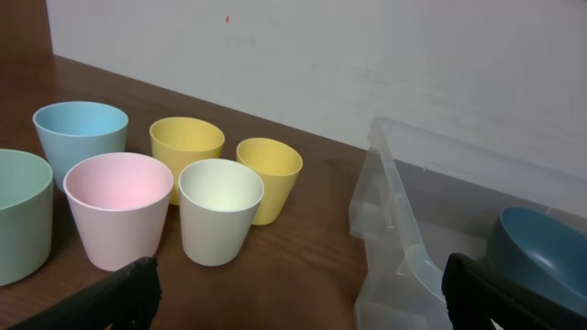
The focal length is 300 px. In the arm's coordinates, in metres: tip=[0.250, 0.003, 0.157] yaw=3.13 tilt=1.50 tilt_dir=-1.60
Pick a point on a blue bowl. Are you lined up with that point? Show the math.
Blue bowl: at (537, 247)
Where the gripper would land if it went straight down: below the image
Error right in the image ≈ 0.348 m
Error up in the image ≈ 0.204 m
Image right, in the arm's axes = (cos(yaw), sin(yaw)) = (cos(3.13), sin(3.13)) = (-1.000, 0.012)
Image up, in the arm's axes = (-sin(yaw), cos(yaw)) = (-0.012, -1.000)
Move = error right × image right + error up × image up = 0.348 × (-1.000, 0.012) + 0.204 × (-0.012, -1.000) = (-0.350, -0.200) m
Target = tip + move = (0.250, 0.003) + (-0.350, -0.200) = (-0.100, -0.197) m
Length of the move = √((-0.350)² + (-0.200)²) = 0.403 m
Lined up (within 0.02 m)? 0.403 ≥ 0.02, so no
